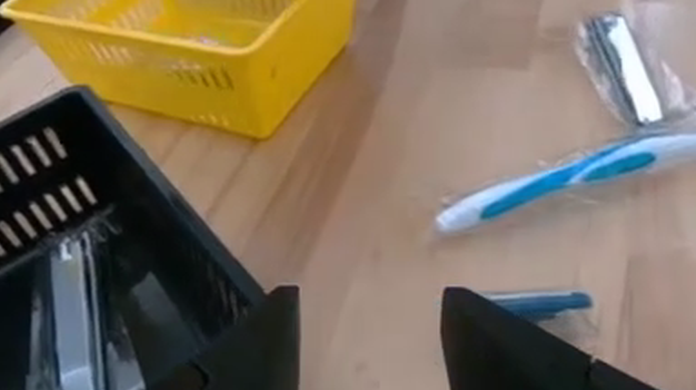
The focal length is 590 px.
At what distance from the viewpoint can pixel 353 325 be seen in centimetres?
20.1

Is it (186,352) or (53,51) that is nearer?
(186,352)

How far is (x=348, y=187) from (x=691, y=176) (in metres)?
0.132

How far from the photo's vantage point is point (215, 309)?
0.187 m

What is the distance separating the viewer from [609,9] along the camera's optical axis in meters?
0.316

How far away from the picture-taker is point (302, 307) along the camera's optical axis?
20.8 centimetres

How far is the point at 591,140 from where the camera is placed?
0.819ft

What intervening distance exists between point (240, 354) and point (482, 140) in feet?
0.655

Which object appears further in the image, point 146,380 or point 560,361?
point 146,380

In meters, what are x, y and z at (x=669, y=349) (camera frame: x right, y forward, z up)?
(0.099, 0.183, -0.048)

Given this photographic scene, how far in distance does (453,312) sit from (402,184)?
150 millimetres

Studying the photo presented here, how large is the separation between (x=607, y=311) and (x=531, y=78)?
12.9 centimetres

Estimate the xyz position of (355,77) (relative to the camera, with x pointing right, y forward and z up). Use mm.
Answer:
(3, 301, 59)

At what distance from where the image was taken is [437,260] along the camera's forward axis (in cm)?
21.6

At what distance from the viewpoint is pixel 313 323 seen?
0.666 ft

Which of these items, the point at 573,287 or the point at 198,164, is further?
the point at 198,164

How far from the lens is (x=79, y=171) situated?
237 millimetres
